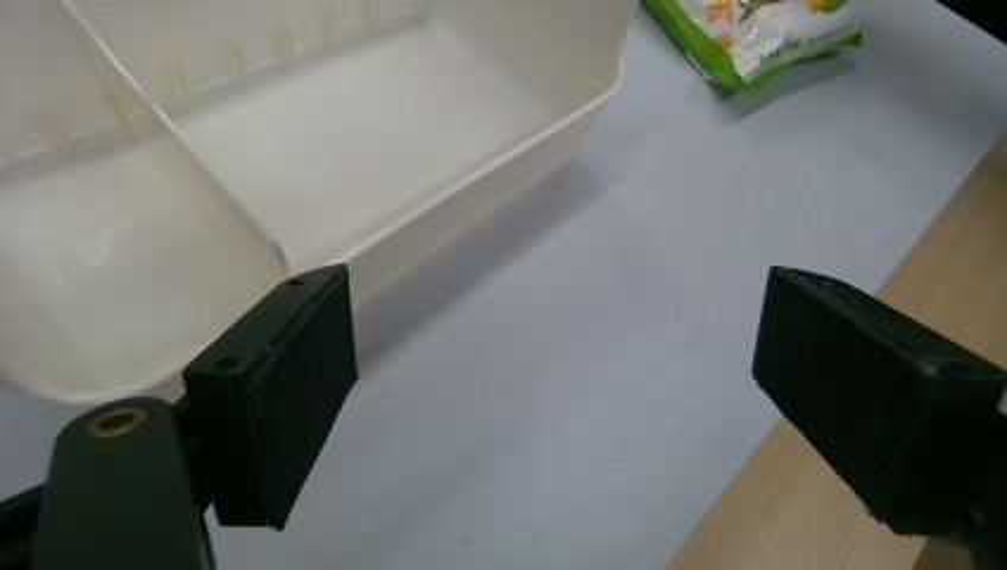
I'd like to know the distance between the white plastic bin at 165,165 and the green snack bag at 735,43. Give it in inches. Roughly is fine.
12
